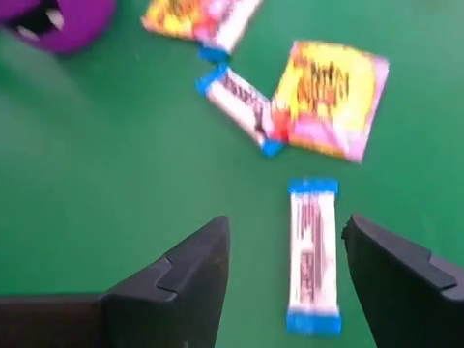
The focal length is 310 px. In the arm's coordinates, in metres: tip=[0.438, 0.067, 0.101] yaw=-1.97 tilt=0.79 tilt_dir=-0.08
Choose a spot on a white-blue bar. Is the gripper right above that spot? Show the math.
White-blue bar: pixel (312, 253)
Going straight down, the gripper lands at: (324, 258)
Offset right in the picture ≈ -0.007 m
Offset up in the picture ≈ 0.004 m
Picture right, in the arm's axes = (cos(yaw), sin(yaw)) = (cos(-1.97), sin(-1.97)) = (-0.389, -0.921)
Picture up, in the arm's axes = (-sin(yaw), cos(yaw)) = (0.921, -0.389)
Move = offset right × picture right + offset up × picture up = -0.007 × (-0.389, -0.921) + 0.004 × (0.921, -0.389) = (0.006, 0.005) m
Goal = tip + move = (0.438, 0.067) + (0.006, 0.005) = (0.444, 0.072) m
Length of the move = √(0.006² + 0.005²) = 0.008 m
Lined up (within 0.02 m)? 0.008 < 0.02, so yes
